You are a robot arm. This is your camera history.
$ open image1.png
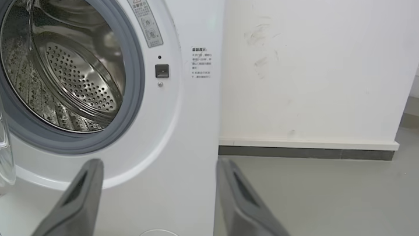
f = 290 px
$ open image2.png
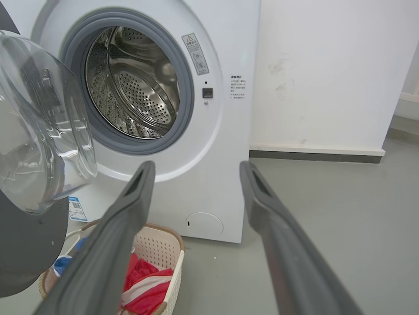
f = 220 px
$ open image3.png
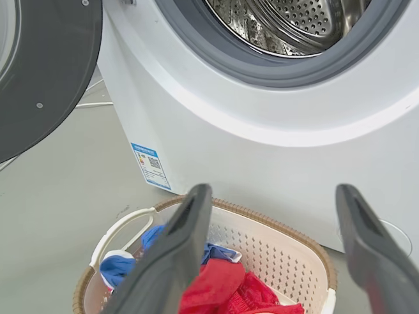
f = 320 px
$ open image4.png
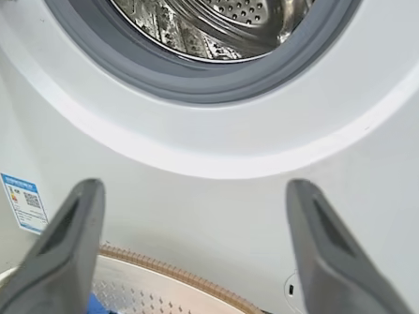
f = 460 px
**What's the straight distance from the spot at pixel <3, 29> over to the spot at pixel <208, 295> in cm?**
approx 37.9 centimetres

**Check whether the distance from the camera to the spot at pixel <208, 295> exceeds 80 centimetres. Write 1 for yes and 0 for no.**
0

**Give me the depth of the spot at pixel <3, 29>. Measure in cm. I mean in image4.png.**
52.4 centimetres or so.

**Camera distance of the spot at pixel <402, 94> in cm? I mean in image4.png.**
The depth is 37.9 centimetres.

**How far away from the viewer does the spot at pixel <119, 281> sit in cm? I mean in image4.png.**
Looks like 54.8 centimetres.

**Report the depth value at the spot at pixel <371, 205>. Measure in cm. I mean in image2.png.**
Somewhere near 85.5 centimetres.

